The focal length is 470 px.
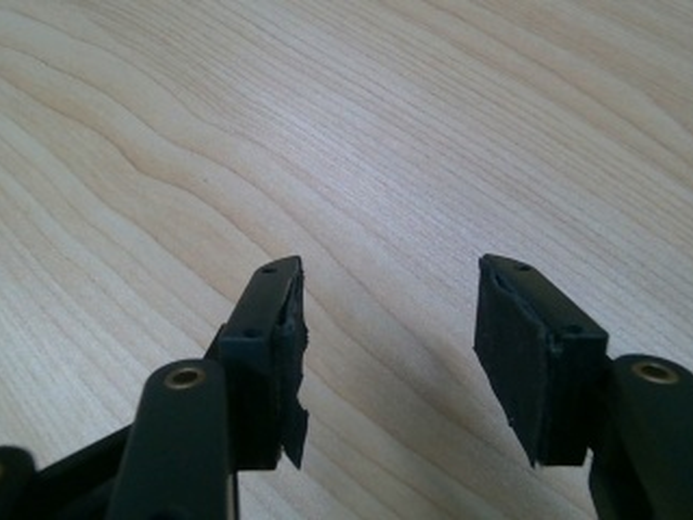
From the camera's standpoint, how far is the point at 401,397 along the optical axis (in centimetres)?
12.5

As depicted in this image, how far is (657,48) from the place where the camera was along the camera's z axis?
16.1 centimetres

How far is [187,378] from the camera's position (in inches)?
2.68

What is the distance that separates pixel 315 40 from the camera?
0.176 m

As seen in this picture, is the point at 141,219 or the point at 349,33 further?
the point at 349,33

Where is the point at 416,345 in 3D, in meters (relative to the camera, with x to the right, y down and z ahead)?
(0.019, 0.024, 0.130)

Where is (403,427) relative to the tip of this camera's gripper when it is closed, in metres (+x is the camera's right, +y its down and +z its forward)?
(0.005, 0.037, 0.010)

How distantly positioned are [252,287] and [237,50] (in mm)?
125

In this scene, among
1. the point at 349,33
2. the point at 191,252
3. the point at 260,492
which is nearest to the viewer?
the point at 260,492

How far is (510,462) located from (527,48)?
13.7cm

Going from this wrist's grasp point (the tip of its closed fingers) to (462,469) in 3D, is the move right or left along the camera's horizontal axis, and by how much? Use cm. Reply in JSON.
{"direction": "right", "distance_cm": 1.9}

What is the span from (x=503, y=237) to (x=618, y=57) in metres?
0.082

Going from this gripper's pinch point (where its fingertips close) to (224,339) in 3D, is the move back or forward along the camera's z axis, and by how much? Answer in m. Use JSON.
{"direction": "back", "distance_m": 0.043}

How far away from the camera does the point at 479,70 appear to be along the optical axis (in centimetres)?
16.4

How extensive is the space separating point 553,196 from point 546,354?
0.088 meters

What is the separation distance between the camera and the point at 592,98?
0.156 m

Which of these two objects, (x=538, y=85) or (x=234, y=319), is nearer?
(x=234, y=319)

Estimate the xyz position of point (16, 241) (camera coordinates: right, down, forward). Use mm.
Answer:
(-107, -6, 153)

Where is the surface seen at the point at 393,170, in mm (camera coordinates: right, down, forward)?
(15, -29, 152)

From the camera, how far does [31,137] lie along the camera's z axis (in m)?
0.169

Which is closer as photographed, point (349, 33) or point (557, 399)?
point (557, 399)

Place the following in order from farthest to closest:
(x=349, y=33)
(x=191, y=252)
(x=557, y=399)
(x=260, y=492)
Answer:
(x=349, y=33)
(x=191, y=252)
(x=260, y=492)
(x=557, y=399)

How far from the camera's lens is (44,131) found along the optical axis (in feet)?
0.558

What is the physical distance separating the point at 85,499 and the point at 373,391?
0.077m

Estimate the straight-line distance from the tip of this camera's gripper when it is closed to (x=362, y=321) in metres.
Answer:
0.025

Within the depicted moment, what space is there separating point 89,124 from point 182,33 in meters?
0.051

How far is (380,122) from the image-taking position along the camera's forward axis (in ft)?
0.522
